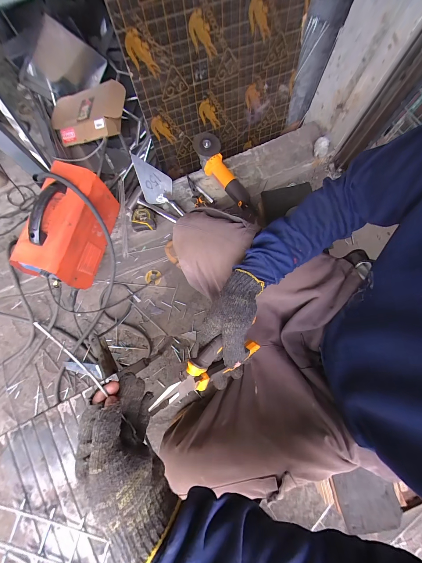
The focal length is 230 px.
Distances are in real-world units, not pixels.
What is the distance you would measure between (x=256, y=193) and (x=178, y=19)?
536 millimetres

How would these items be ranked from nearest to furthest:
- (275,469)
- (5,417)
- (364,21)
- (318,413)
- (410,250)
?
(410,250), (275,469), (318,413), (364,21), (5,417)

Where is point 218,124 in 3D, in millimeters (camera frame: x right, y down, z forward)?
(26, -573, 834)

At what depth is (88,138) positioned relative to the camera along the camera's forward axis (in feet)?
3.419

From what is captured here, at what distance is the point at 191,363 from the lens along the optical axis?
309 millimetres

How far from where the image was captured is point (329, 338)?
38.9 cm

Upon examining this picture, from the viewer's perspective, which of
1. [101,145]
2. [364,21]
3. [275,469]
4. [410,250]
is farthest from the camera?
[101,145]

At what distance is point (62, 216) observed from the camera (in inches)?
24.35

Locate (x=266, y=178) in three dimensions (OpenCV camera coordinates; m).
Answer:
(0.213, -0.394, 0.873)

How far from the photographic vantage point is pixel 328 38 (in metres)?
0.769

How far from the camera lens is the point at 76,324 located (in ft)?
2.770

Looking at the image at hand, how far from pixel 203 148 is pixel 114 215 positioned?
389 millimetres

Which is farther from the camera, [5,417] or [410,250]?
[5,417]

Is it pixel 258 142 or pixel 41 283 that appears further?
pixel 258 142

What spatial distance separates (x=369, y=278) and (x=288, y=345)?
7.19 inches

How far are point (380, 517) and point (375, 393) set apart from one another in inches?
16.92

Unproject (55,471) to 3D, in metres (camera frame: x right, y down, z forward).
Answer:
(-0.286, 0.350, 0.422)

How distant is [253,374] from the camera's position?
1.448 ft

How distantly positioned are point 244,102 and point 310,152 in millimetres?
304

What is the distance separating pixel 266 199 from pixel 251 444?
0.556 metres

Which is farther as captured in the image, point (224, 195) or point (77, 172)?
point (224, 195)

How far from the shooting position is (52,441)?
0.429 m

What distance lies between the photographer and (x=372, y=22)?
586 millimetres
